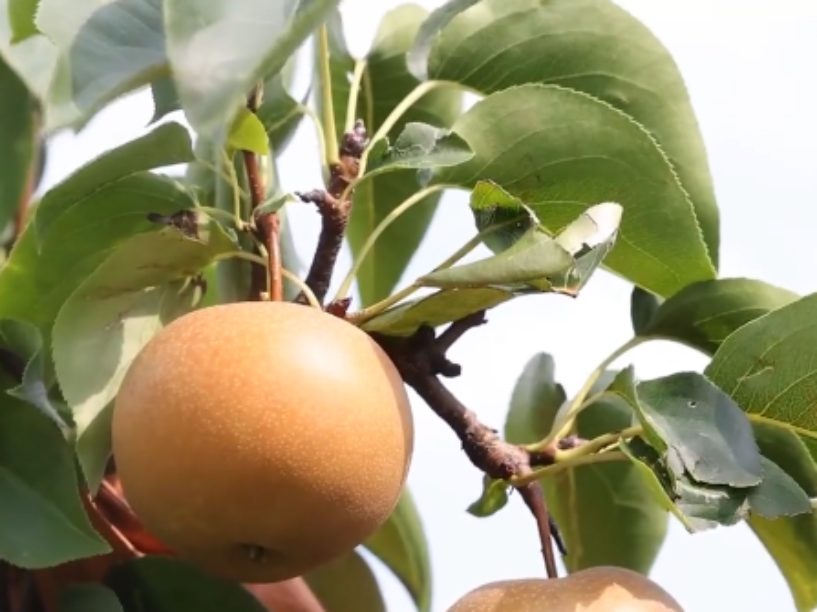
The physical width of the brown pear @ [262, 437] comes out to 81 millimetres.
